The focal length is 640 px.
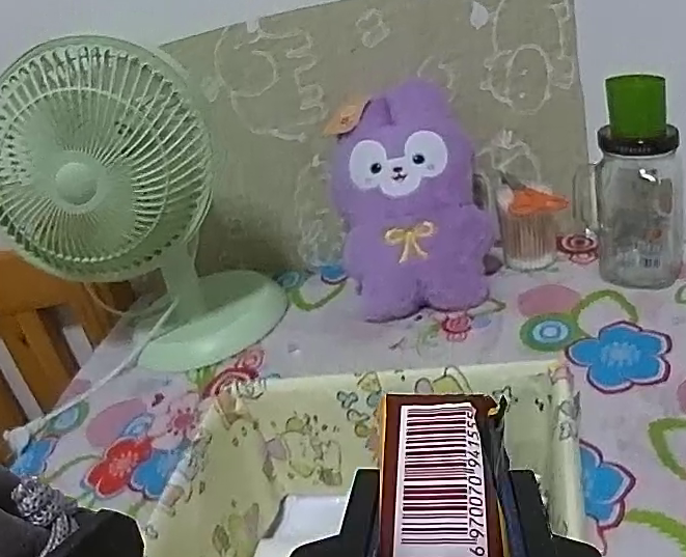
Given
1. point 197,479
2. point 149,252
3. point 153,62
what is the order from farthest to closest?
1. point 149,252
2. point 153,62
3. point 197,479

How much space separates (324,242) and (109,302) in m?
0.28

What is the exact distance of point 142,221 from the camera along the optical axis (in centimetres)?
49.8

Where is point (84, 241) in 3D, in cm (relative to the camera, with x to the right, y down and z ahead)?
(-21.4, -3.3, 49.8)

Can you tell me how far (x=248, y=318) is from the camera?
621 millimetres

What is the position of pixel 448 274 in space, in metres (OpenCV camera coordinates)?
(0.093, -0.004, 0.558)

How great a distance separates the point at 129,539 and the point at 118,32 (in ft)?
2.09

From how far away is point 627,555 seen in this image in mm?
298

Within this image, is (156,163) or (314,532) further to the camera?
(156,163)

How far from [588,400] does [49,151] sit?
0.45 meters

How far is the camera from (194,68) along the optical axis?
0.65 meters

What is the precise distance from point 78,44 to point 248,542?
1.223 feet

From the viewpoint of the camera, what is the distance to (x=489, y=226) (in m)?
0.57

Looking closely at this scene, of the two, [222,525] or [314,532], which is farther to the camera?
[314,532]

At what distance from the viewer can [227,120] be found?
0.67 metres

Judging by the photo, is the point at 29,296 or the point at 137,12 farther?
the point at 29,296

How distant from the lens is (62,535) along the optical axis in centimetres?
12.8

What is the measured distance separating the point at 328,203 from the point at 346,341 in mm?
187

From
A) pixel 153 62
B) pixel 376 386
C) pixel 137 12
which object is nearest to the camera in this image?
pixel 376 386

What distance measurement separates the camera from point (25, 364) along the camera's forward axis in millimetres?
839

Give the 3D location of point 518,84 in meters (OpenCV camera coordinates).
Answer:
(0.170, -0.197, 0.602)

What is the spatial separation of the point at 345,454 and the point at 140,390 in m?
0.29

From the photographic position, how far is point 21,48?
0.66 metres
